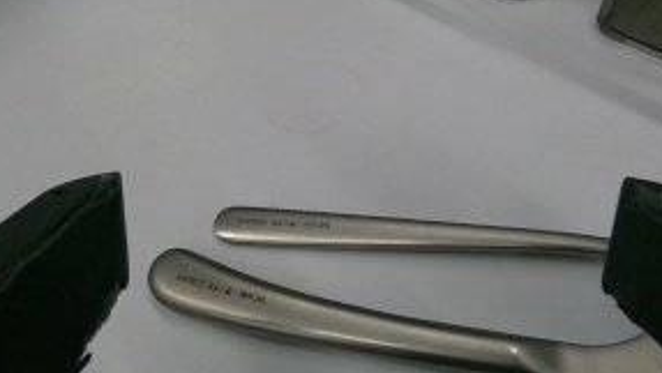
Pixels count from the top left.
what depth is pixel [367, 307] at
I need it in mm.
It's about 142 millimeters away.
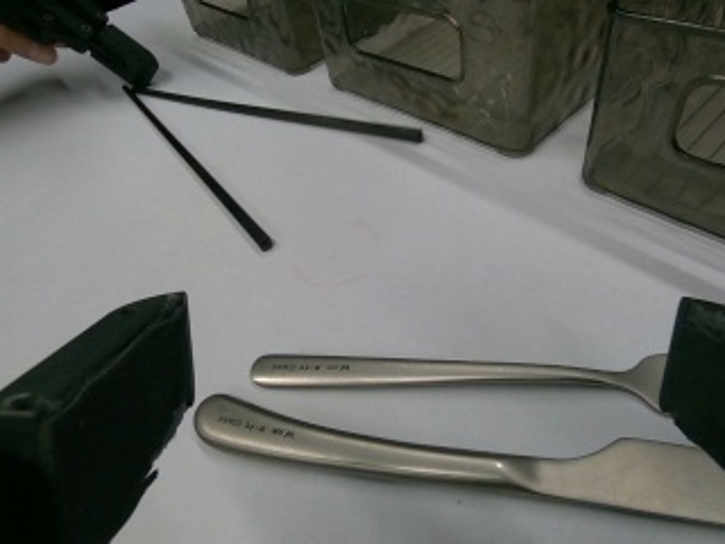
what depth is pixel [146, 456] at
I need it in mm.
It's about 72 millimeters away.
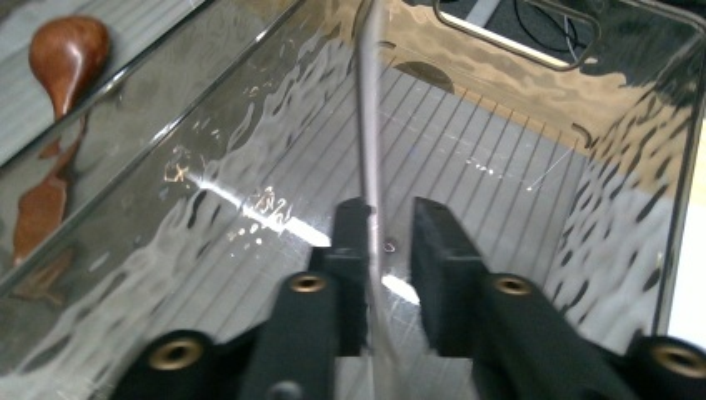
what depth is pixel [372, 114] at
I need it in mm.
It's about 213 millimeters away.
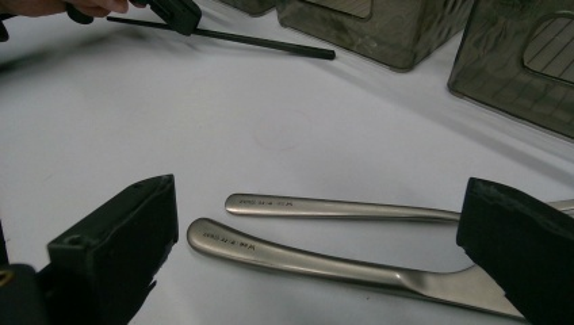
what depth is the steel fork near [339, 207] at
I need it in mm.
It's about 150 millimeters away.
